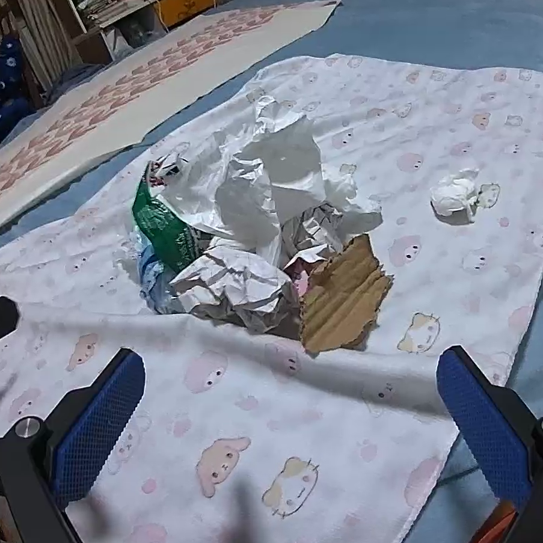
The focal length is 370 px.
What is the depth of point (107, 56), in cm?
186.2
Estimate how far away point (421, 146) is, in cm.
35.4
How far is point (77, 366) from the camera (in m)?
0.26
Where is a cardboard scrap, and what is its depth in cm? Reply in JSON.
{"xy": [349, 287], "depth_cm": 24.3}
